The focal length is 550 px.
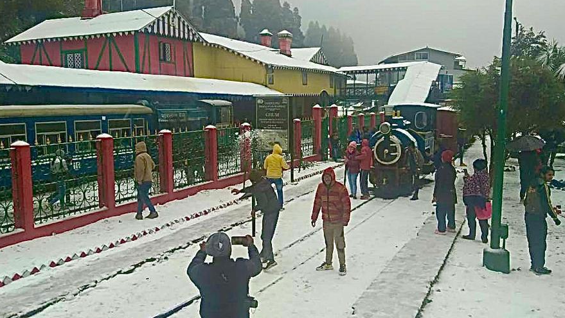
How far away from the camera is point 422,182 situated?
1722 centimetres

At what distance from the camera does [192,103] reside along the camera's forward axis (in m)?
25.0

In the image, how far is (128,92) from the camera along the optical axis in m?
20.9

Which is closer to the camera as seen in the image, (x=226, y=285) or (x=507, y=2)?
(x=226, y=285)

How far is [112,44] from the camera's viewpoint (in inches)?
1062

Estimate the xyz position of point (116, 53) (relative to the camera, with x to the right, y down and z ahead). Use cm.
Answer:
(-805, -515, 2690)

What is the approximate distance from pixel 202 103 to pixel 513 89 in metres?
14.1

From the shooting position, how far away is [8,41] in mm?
29278

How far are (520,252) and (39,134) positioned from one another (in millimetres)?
13954

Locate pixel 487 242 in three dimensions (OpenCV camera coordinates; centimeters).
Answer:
(385, 157, 1027)

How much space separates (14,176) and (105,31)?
18611 millimetres

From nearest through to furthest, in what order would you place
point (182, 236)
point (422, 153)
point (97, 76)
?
1. point (182, 236)
2. point (422, 153)
3. point (97, 76)

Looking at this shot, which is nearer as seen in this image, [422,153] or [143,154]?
[143,154]

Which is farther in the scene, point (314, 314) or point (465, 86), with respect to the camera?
point (465, 86)

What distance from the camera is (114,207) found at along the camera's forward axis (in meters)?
11.9

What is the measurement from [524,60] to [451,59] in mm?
58691

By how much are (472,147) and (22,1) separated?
27595mm

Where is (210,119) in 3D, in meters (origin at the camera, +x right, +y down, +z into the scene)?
(-3.39, -1.88, 26.05)

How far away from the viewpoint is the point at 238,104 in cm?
3033

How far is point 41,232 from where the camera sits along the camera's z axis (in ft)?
33.5

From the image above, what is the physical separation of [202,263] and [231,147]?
1230cm

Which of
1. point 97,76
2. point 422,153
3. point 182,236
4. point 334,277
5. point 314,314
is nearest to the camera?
point 314,314

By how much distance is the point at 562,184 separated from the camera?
18.2 metres
